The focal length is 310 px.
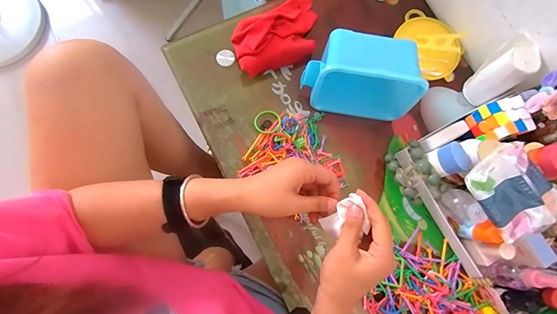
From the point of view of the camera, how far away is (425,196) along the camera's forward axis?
0.536 m

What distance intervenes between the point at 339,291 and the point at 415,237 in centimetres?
26.6

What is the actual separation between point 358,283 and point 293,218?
21.7cm

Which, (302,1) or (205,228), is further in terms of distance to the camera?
(205,228)

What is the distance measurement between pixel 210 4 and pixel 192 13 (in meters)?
0.083

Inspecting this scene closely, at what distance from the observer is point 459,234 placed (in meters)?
0.500

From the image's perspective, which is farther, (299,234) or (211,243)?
(211,243)

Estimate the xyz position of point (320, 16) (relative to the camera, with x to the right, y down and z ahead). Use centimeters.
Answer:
(8.4, -28.4, 63.2)

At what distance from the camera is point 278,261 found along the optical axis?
1.716 feet

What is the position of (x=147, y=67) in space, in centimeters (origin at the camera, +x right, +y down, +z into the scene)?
(-56.2, -38.4, 132.3)

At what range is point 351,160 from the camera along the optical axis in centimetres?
57.1

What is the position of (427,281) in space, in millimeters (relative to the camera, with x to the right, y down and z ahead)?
(240, 201, 517)

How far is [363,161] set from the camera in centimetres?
57.3

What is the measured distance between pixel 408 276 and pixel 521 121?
0.291 m

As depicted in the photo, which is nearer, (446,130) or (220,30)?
(446,130)

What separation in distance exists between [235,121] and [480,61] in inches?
18.56

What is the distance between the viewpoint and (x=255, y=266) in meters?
0.636

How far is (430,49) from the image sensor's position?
23.55 inches

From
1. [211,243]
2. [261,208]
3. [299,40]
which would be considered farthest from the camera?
[211,243]

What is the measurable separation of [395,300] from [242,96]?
43.5 cm

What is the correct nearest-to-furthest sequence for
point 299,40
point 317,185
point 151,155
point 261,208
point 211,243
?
point 261,208
point 317,185
point 151,155
point 299,40
point 211,243

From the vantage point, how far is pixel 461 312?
506mm

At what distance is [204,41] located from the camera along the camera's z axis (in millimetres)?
597
